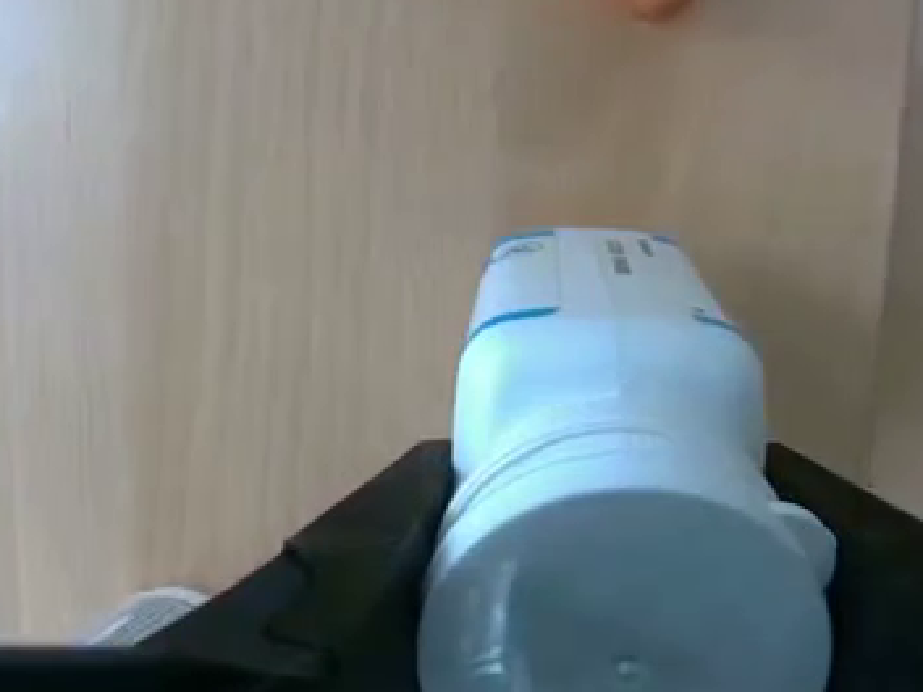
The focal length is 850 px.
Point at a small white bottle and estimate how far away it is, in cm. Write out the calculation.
Position in the image: (622, 609)
Endpoints: (450, 509), (825, 527)
Apparent span = √((825 − 450)² + (527 − 509)²) = 375 px
Actual span ≈ 3.4 cm
Depth = focal length × actual span ÷ apparent span = 850 × 3.4 ÷ 375 = 7.7 cm
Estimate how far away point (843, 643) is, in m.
0.078
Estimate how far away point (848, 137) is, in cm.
14.0
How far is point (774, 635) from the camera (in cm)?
7.3
